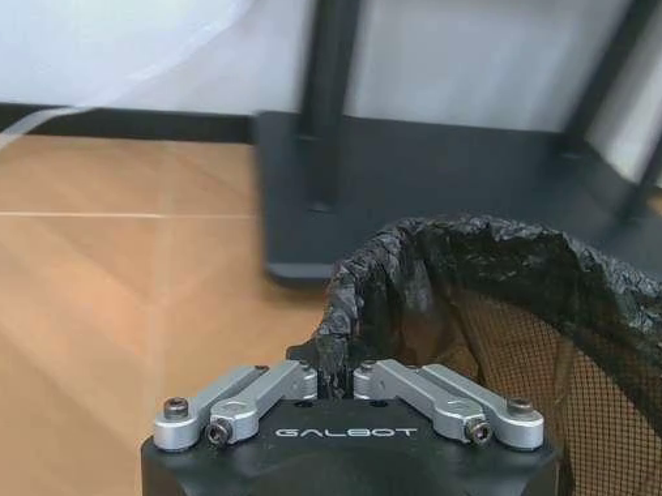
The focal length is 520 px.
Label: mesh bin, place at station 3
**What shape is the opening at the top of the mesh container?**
Rounded

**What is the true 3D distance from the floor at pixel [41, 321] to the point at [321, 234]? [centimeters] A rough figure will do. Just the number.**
38

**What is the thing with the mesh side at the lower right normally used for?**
Holding trash

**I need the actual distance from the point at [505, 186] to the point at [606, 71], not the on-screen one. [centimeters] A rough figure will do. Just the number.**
27

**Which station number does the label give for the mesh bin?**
Station 3

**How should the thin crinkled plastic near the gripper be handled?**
Grip it gently and pull slowly so the thin plastic doesn't tear.

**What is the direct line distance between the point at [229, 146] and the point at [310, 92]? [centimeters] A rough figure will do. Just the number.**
24

